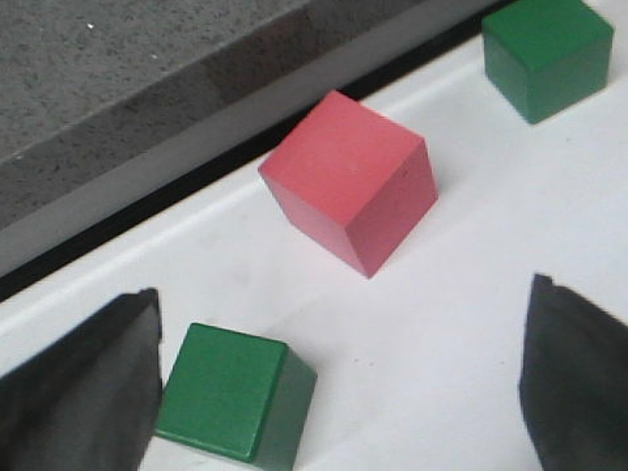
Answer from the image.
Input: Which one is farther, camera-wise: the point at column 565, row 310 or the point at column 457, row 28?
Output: The point at column 457, row 28.
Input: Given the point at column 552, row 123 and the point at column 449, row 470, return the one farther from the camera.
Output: The point at column 552, row 123.
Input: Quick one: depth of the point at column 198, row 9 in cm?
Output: 33.8 cm.
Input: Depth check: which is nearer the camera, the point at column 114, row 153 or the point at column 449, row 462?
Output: The point at column 449, row 462.
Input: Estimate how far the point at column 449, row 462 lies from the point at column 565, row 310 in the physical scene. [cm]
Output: 21.2 cm.
